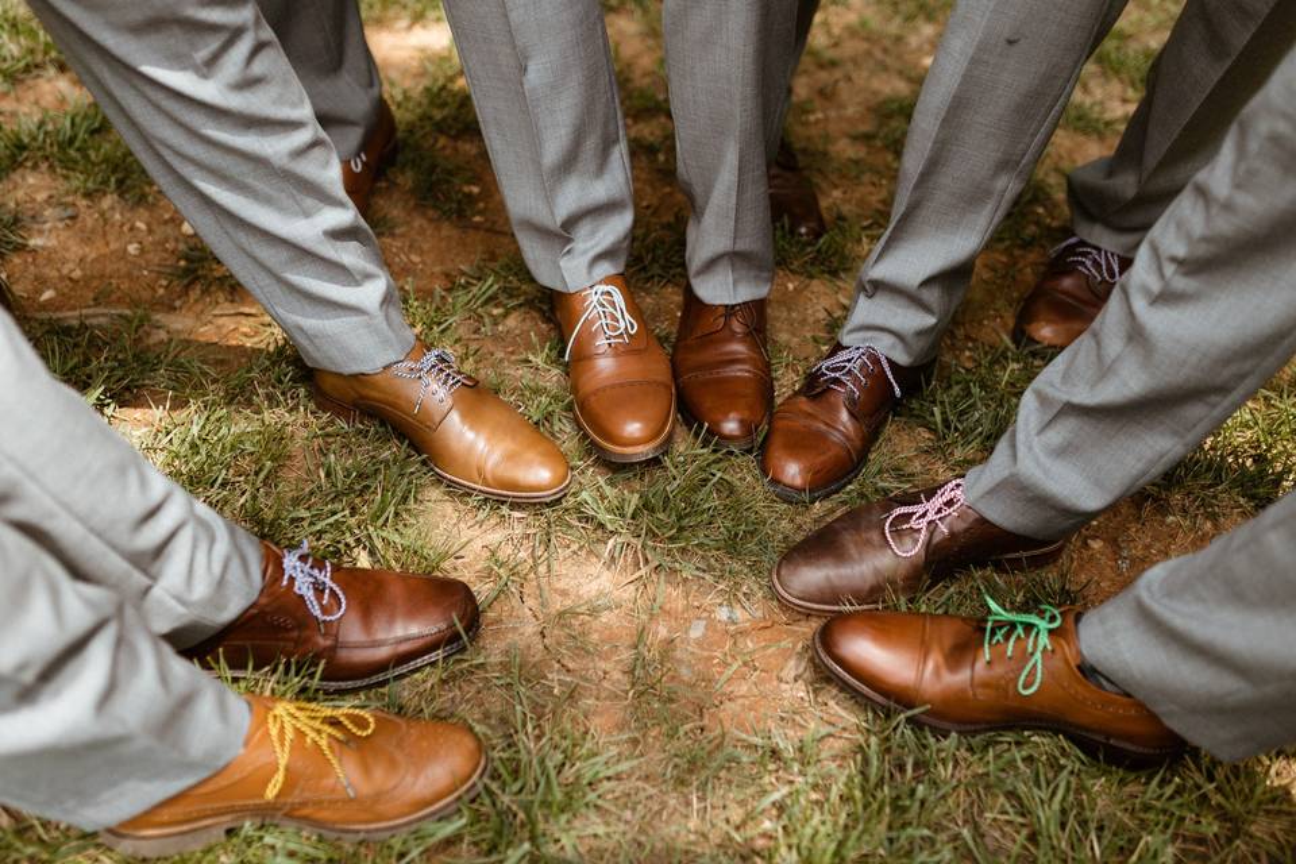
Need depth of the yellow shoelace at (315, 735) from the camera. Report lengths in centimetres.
79
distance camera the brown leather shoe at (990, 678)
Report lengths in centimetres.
85
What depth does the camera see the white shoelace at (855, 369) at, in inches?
40
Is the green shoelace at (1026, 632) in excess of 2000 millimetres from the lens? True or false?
false
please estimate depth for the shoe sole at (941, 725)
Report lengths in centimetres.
87
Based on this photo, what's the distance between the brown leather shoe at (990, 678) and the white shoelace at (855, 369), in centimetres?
31
